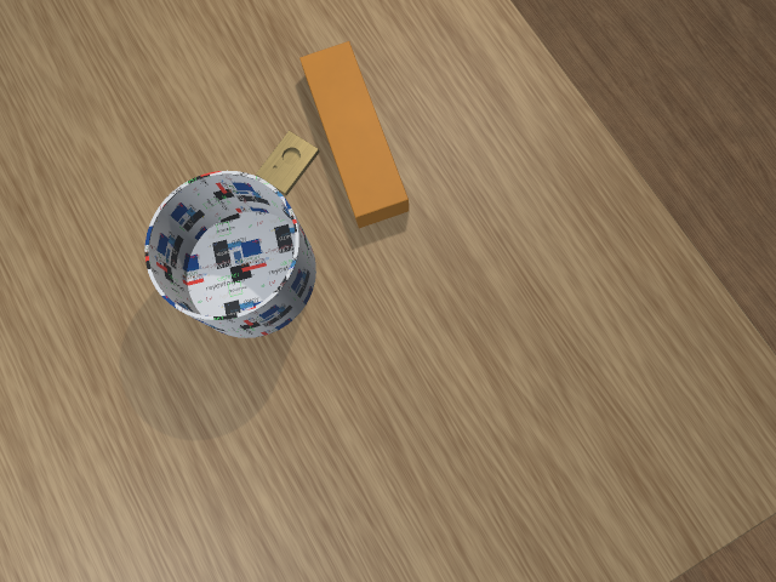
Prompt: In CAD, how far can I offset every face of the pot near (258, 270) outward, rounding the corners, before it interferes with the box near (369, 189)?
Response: 5.8 cm.

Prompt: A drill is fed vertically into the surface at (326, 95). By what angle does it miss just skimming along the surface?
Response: 90°.

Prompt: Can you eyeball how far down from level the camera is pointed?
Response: 77°.

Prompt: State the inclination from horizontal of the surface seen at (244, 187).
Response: 90°.

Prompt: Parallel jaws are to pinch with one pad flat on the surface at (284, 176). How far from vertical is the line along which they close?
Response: 0°.

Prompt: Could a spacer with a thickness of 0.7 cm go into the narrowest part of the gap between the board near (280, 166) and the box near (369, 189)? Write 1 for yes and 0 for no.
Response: 1

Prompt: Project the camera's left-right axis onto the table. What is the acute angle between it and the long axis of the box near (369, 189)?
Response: 71°.

